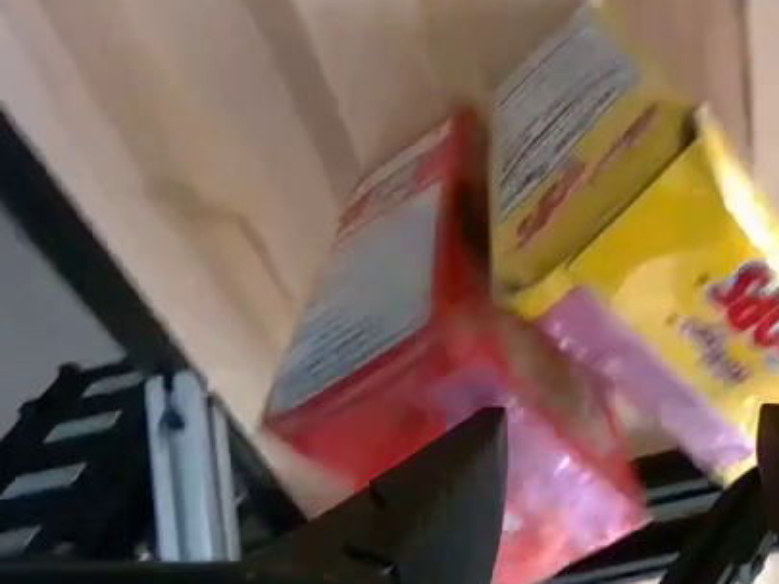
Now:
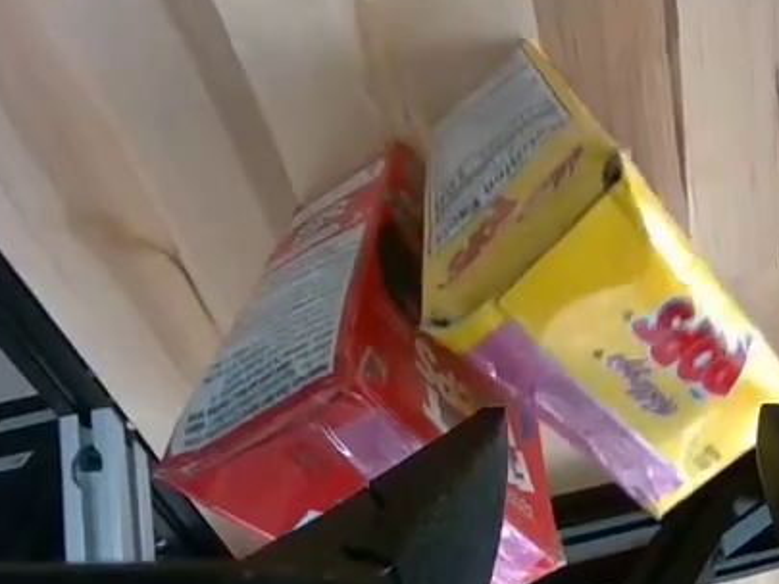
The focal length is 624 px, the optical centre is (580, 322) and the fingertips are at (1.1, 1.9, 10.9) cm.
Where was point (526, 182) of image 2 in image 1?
[597, 142]
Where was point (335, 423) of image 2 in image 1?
[425, 382]
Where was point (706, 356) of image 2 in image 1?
out of view
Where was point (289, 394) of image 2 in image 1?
[379, 353]
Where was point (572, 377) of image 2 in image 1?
[643, 343]
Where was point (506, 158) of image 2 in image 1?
[575, 119]
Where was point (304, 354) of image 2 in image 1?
[388, 316]
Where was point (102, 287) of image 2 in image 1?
[179, 254]
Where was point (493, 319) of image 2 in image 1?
[563, 285]
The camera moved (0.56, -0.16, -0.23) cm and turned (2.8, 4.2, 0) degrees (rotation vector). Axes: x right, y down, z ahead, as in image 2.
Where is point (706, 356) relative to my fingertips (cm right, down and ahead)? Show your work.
Match in image 1: out of view, so can't triangulate
Estimated depth ≈ 10.7 cm
Right of the camera = (x − centre x) × depth / focal length = (706 − 580) × 10.7 / 624 = 2.2 cm
Down from the camera = (y − centre y) × depth / focal length = (356 − 322) × 10.7 / 624 = 0.6 cm
From the fingertips = (right, down, depth) − fingertips = (2.2, 0.6, 10.7) − (1.1, 1.9, 10.9) = (1.1, -1.3, -0.2) cm
If I closed now, would that point be between the fingertips? maybe
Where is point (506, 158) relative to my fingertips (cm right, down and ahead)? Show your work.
Match in image 1: (575, 119)
Lens distortion: small
Without the rotation = (575, 119) rotated by (-2.8, -4.2, 0) degrees = (530, 152)
Shift in x = 530 − 506 = 24 px
Pixels from centre = 530 − 580 = -50 px
Depth = (focal length × move right − pixels from centre × move ahead) / shift = (624 × 0.56 − (-50) × (-0.23)) / 24 = (349.44 − 11.5) / 24 = 337.94 / 24 = 14.1 cm
Right of the camera = (x − centre x) × depth / focal length = (506 − 580) × 14.1 / 624 = -1.7 cm
Down from the camera = (y − centre y) × depth / focal length = (158 − 322) × 14.1 / 624 = -3.7 cm
From the fingertips = (right, down, depth) − fingertips = (-1.7, -3.7, 14.1) − (1.1, 1.9, 10.9) = (-2.8, -5.6, 3.2) cm
If I closed now, would that point be between the fingertips? no
